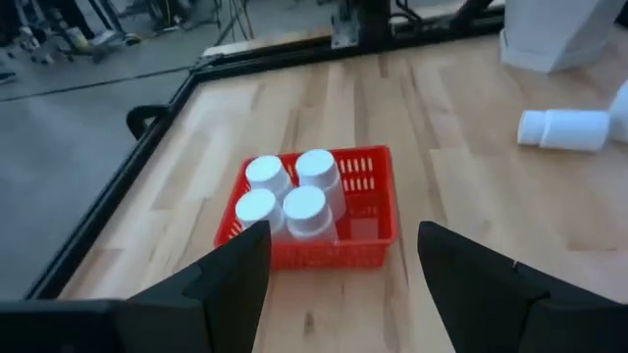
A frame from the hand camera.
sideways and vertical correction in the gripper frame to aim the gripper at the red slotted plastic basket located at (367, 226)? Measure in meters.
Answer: 0.040 meters right; 0.098 meters down
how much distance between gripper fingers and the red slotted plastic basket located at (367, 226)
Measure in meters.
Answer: approx. 0.217 meters
